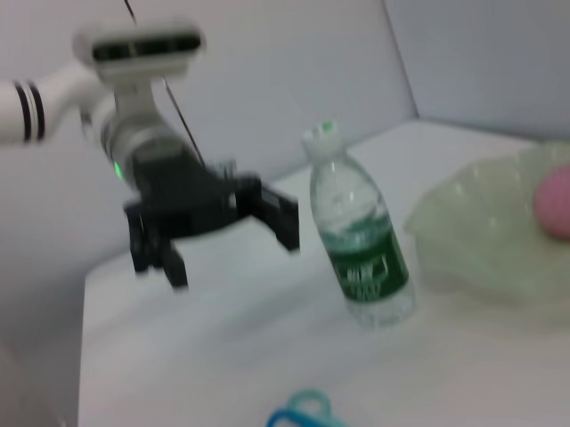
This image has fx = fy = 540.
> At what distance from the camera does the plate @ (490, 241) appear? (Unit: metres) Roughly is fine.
approx. 0.51 metres
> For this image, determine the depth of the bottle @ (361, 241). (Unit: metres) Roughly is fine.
approx. 0.42 metres
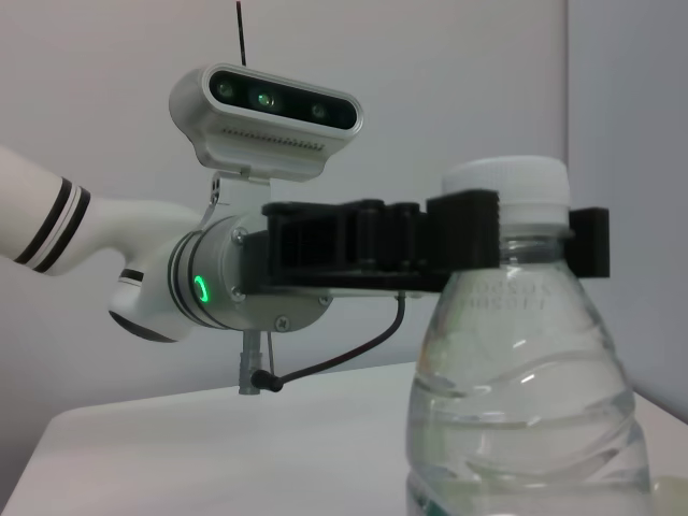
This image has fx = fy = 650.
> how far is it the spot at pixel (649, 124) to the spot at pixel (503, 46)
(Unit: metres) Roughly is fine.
approx. 0.19 metres
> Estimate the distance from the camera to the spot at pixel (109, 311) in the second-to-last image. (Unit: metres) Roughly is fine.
approx. 0.67 metres
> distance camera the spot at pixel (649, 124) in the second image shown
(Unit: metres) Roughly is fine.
approx. 0.64 metres
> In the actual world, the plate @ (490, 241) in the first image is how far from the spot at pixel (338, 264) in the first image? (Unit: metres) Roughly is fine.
approx. 0.16 metres
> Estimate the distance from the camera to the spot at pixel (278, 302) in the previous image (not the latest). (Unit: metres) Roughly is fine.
approx. 0.55 metres
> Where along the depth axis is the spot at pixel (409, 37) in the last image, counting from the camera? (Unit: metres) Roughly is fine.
approx. 0.72 metres
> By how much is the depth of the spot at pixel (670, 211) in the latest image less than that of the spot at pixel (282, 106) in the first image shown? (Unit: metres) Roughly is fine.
0.25 metres
